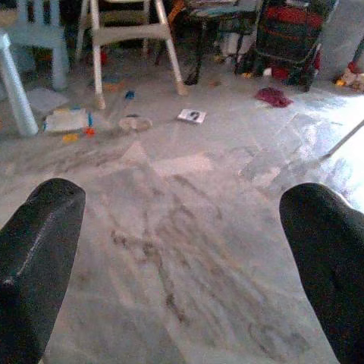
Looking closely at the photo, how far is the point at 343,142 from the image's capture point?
4.935ft

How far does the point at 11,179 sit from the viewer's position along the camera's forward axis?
3.817ft

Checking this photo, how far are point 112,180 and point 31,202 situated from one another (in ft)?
3.83

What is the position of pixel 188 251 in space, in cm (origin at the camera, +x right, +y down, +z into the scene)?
(2.0, 22.7, 101.0)

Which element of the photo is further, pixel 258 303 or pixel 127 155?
pixel 127 155

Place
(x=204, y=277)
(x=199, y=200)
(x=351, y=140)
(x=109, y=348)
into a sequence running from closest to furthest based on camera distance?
(x=109, y=348)
(x=204, y=277)
(x=199, y=200)
(x=351, y=140)

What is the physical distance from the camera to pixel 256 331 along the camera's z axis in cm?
85.3

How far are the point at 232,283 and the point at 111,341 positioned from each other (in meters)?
0.38

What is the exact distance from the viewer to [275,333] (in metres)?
0.86

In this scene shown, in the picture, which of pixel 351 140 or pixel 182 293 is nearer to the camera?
pixel 182 293

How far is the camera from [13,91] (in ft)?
4.04

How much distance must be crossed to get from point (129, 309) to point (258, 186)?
71.7 centimetres

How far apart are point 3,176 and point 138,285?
0.71 meters

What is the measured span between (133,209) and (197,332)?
0.47 metres

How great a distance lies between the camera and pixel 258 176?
1347 millimetres

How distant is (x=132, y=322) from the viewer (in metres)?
0.83

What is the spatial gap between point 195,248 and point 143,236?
176mm

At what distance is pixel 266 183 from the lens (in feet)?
4.31

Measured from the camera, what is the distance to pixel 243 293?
929 millimetres

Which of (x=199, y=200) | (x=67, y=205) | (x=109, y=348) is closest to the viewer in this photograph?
(x=67, y=205)

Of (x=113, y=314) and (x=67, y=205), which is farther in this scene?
(x=113, y=314)

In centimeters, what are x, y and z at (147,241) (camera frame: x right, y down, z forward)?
(-11.5, 19.9, 102.2)

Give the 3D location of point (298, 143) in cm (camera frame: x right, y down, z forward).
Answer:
(57.9, -19.4, 158.5)
